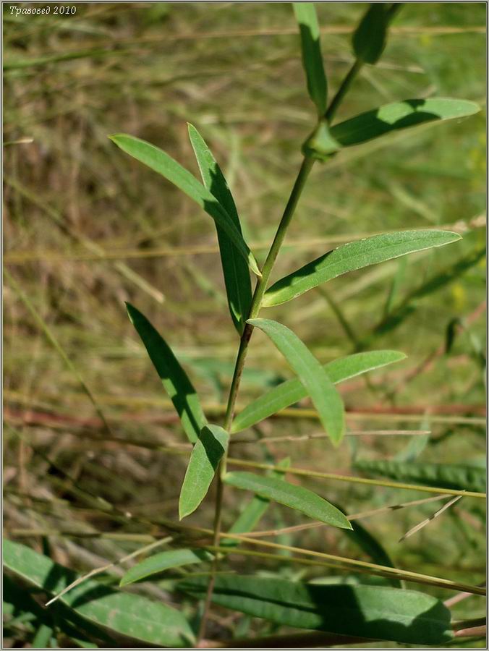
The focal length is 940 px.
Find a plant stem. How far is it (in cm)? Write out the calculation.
Position in the image: (240, 367)
Opposite edges: (197, 645), (305, 157)
Size in pixels = √((305 - 197)² + (645 - 157)²) = 500 px
Physical size ≈ 11.5 cm
Distance = focal length · physical size / size in pixels = 940 · 11.5 / 500 = 21.6 cm
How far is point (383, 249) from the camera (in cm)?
21.5
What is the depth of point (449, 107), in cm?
20.9
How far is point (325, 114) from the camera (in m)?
0.207
